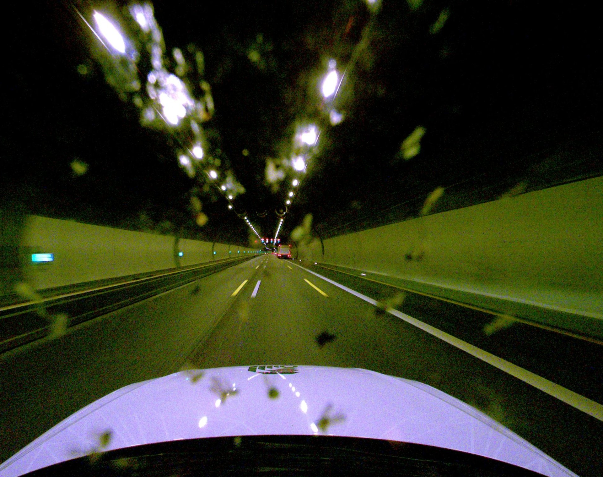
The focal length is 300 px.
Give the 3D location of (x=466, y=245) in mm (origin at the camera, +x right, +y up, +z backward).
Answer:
(5877, -261, -11811)

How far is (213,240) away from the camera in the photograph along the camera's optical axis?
48.5 meters

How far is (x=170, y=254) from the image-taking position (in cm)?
2807

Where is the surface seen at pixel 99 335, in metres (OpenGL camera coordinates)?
(-3.85, -1.80, -5.29)

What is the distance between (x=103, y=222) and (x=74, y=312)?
472 inches

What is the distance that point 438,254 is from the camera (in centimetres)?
1373

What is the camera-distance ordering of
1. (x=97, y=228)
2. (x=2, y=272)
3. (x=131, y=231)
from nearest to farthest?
1. (x=2, y=272)
2. (x=97, y=228)
3. (x=131, y=231)

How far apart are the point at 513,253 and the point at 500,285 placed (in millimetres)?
1005

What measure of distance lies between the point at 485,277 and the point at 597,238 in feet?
11.6

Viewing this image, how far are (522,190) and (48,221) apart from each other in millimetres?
17002

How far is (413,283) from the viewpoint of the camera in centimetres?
1381

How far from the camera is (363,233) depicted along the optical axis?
76.4 ft

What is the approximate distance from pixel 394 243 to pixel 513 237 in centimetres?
852

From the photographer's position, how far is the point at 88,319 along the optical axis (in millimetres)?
6546

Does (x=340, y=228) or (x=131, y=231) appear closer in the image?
(x=131, y=231)

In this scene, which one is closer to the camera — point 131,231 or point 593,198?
point 593,198

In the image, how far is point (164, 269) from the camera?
2506 cm

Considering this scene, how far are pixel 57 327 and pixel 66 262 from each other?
9.92 m

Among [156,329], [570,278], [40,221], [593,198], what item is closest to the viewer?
[156,329]

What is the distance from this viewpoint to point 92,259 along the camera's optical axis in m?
15.2

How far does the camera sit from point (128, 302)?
850 cm

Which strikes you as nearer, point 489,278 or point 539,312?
point 539,312

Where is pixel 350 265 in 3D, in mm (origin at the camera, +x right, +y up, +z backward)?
(4033, -2394, -27178)
